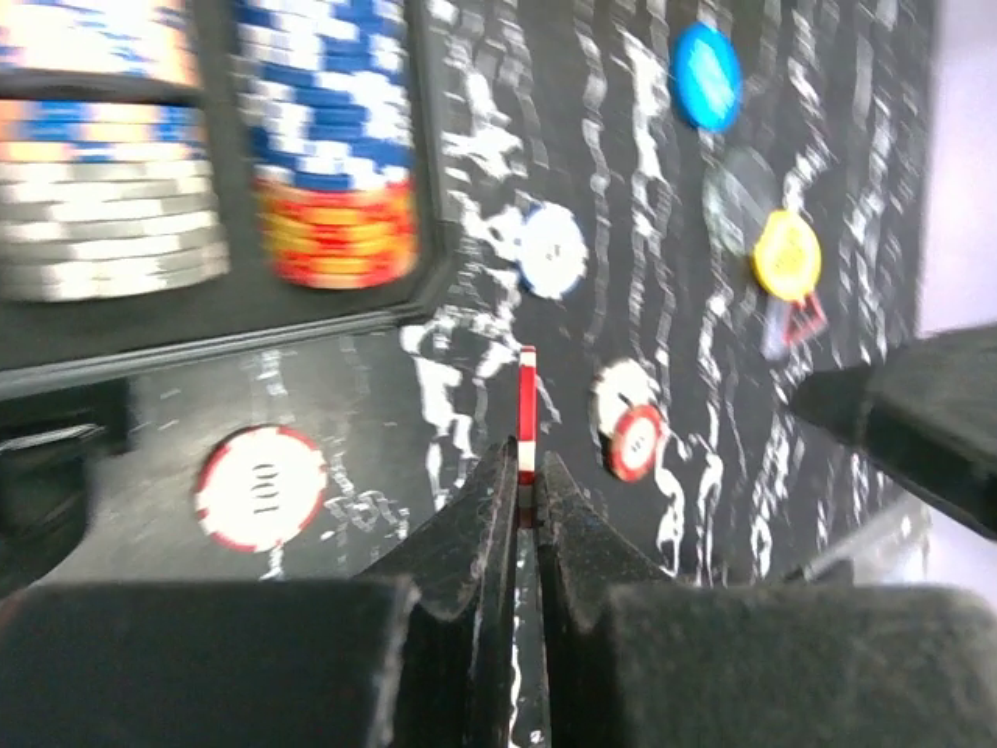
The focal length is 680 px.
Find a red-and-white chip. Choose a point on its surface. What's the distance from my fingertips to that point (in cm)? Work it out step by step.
Where the fingertips would meet: pixel (523, 460), depth ≈ 14.9 cm
Red-and-white chip: pixel (259, 491), depth ≈ 21.4 cm
Forward = object depth - fingertip depth = 21.4 - 14.9 = 6.5 cm
Right of the fingertips ≈ -8.5 cm
Down from the fingertips ≈ 1.8 cm
Straight-line distance = sqrt(forward^2 + right^2 + down^2) = sqrt(6.5^2 + (-8.5)^2 + 1.8^2) = 10.9 cm
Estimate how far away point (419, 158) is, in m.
0.183
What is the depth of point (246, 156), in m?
0.151
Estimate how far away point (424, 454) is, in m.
0.258
